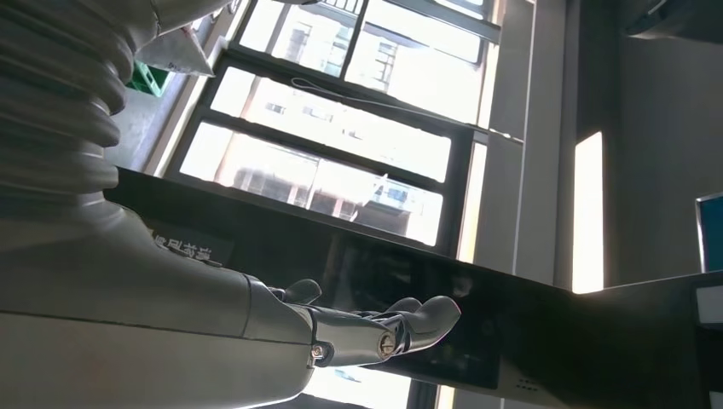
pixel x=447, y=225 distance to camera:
3.12 meters
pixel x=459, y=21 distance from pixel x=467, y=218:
2.14 meters
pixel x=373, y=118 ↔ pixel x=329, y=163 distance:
0.60 meters
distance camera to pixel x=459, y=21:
3.81 meters
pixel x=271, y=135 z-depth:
2.95 meters
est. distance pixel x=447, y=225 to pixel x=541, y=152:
1.19 meters
